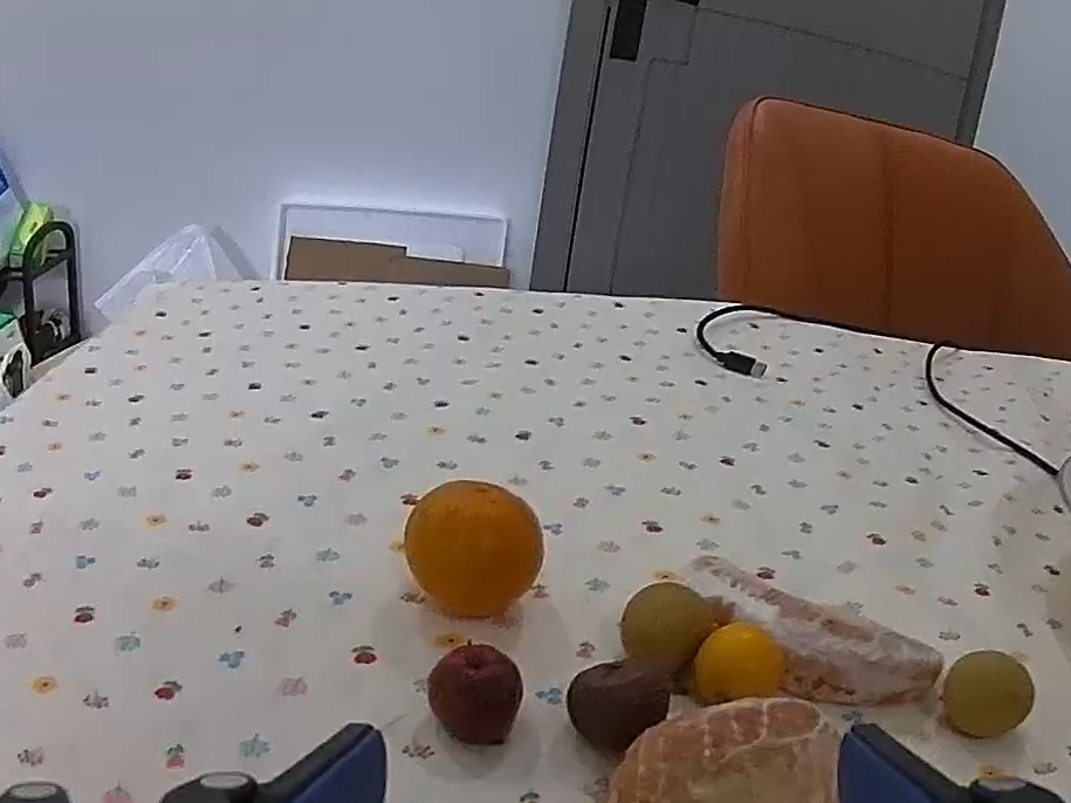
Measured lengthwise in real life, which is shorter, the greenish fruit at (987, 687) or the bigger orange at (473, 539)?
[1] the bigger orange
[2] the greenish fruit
[2] the greenish fruit

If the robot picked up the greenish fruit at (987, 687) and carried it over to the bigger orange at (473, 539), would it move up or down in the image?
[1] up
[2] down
[1] up

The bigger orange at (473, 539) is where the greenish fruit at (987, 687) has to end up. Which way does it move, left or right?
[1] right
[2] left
[2] left

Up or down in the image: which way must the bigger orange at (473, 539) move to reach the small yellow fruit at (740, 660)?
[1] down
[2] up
[1] down

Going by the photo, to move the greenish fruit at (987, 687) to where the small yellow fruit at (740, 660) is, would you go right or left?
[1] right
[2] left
[2] left

